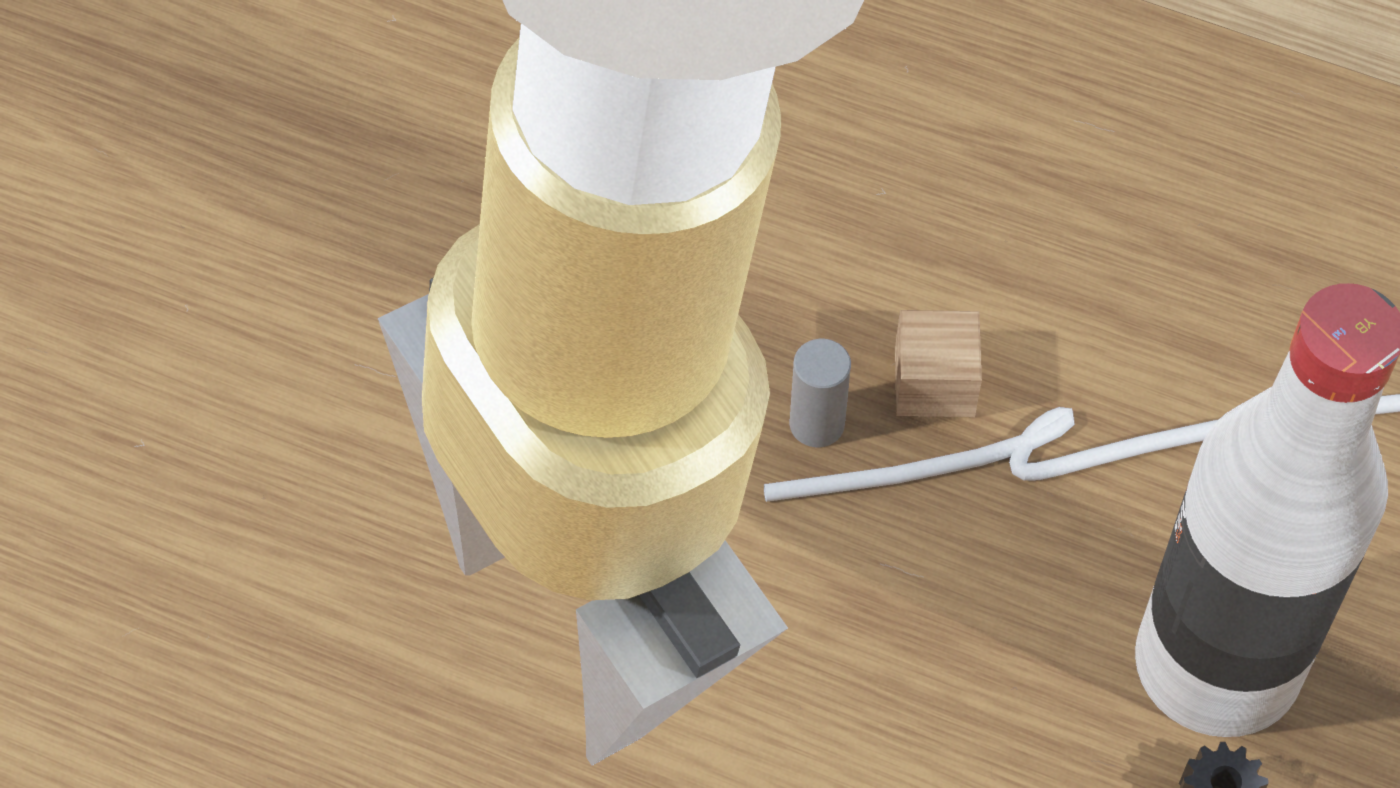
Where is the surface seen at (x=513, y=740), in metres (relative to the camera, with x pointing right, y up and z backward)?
(-0.065, -0.121, -0.997)

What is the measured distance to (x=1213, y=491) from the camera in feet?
2.901

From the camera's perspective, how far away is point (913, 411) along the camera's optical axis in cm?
105.8

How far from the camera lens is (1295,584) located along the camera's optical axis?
0.891 meters

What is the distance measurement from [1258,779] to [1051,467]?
142 mm

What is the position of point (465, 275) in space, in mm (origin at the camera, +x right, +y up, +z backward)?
(-43, 22, -522)

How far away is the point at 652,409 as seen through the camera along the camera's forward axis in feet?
1.639

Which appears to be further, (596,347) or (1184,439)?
(1184,439)

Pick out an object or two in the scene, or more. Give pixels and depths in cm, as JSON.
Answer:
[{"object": "cylinder", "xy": [819, 392], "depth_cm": 101.8}]

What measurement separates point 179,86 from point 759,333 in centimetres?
25.6

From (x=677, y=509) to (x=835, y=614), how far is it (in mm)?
514

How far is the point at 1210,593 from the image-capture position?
3.010ft

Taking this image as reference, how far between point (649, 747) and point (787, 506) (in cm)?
10.7

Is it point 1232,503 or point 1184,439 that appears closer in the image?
point 1232,503

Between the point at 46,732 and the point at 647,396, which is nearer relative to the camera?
the point at 647,396

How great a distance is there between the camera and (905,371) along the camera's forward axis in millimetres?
1037

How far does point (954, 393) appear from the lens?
1.046 metres

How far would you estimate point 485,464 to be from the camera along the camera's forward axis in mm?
524
